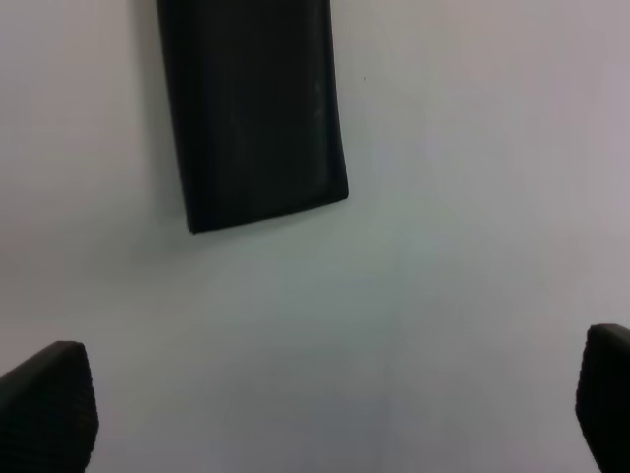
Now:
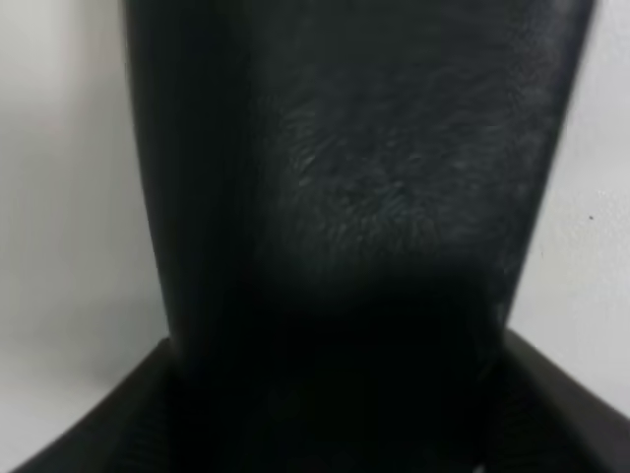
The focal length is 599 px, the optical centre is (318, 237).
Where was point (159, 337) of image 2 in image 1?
[176, 181]
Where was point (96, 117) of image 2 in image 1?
[138, 74]
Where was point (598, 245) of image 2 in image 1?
[369, 97]
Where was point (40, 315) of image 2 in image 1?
[118, 178]
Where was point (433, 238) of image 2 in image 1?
[273, 76]
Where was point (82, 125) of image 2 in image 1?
[132, 78]
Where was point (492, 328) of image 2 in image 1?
[311, 119]
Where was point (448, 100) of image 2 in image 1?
[267, 21]
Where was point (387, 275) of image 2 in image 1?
[258, 93]
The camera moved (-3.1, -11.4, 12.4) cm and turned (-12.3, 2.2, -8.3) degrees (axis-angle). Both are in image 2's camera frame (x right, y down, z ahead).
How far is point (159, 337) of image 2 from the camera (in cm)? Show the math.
Same point in image 1: (176, 181)
Lens distortion: small
Corrected for the turn = (176, 181) rotated by (12.3, -2.2, 8.3) degrees = (164, 22)
Parallax in y = 22 - 337 = -315 px
Pixels from centre = 22 - 237 = -215 px
Depth = (focal length * move down - pixels from centre * move ahead) / parallax = (599 * (-11.4) - (-215) * 12.4) / (-315) = (-6828.6 - (-2666)) / (-315) = -4162.6 / (-315) = 13.2 cm
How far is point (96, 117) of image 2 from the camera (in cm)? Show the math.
Same point in image 1: (138, 74)
Lens distortion: small
Corrected for the turn = (138, 74) rotated by (12.3, -2.2, 8.3) degrees = (133, -108)
Parallax in y = -108 - 117 = -225 px
Pixels from centre = -108 - 237 = -345 px
Depth = (focal length * move down - pixels from centre * move ahead) / parallax = (599 * (-11.4) - (-345) * 12.4) / (-225) = (-6828.6 - (-4278)) / (-225) = -2550.6 / (-225) = 11.3 cm
